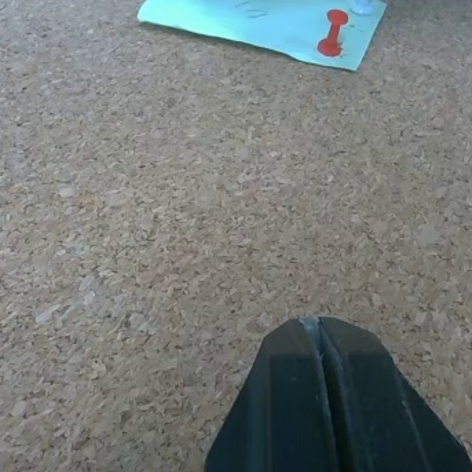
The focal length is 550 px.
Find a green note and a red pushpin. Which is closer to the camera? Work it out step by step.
Green note: at (241, 7), depth ≈ 18.7 cm
Red pushpin: at (333, 32), depth ≈ 16.7 cm
Comparison: 16.7 < 18.7
Closer to the camera: red pushpin
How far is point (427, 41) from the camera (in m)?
0.177
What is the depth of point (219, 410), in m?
0.097
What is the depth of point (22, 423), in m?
0.095
